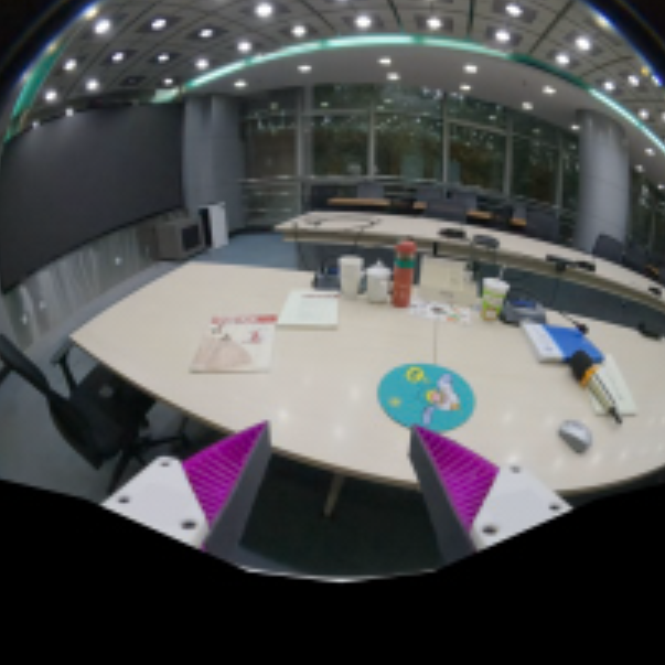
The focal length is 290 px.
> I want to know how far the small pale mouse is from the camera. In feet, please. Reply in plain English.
The range from the camera to the small pale mouse is 1.4 feet.
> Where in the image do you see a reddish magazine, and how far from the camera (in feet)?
(236, 345), 2.5 feet
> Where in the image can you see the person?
I can't answer that: there isn't a person in the photo.
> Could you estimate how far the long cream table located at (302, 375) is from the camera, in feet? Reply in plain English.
The long cream table located at (302, 375) lies at roughly 2.2 feet from the camera.
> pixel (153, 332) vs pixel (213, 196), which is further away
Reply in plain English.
Between pixel (153, 332) and pixel (213, 196), the one lying at greater depth is pixel (213, 196).
